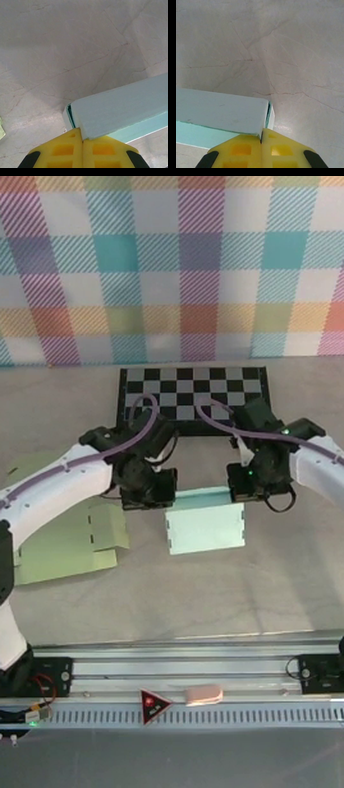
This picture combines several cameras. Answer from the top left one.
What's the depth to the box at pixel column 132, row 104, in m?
approximately 0.096 metres

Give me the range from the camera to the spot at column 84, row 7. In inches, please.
approximately 6.8 inches

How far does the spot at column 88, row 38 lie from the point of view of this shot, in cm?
approximately 18.4 centimetres

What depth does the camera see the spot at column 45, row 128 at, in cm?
approximately 19.6 centimetres

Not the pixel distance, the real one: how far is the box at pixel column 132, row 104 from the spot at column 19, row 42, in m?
approximately 0.141 metres

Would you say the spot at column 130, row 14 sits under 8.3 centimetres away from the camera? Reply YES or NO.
NO

